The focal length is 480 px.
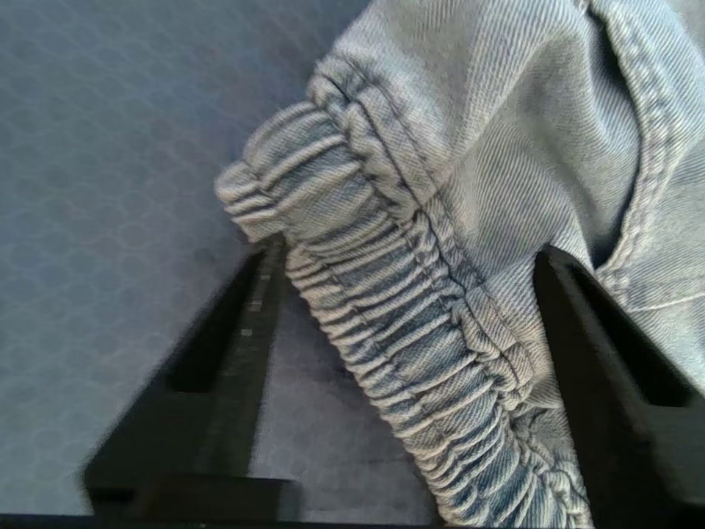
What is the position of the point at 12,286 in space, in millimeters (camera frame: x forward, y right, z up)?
(126, -88, -6)

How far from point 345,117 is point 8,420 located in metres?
0.118

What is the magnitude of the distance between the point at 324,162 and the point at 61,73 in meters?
0.075

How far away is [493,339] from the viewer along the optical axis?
13.5cm

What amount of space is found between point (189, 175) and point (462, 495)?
130mm

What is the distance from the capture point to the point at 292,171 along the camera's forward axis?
0.120 metres

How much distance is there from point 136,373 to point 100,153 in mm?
61

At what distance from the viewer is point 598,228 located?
154 millimetres

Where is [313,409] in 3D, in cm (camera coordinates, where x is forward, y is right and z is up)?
(15.2, -1.2, -4.6)

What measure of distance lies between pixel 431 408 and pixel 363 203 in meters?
0.067

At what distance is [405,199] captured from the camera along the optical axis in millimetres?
124

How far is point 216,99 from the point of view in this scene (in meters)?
0.144

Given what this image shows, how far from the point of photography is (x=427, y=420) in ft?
0.475

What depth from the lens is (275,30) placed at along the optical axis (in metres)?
0.150

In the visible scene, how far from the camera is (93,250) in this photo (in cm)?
13.1

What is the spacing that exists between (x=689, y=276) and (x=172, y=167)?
17.9cm

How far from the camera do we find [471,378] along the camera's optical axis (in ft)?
0.464

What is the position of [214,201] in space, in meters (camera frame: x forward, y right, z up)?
(0.141, -0.040, 0.018)
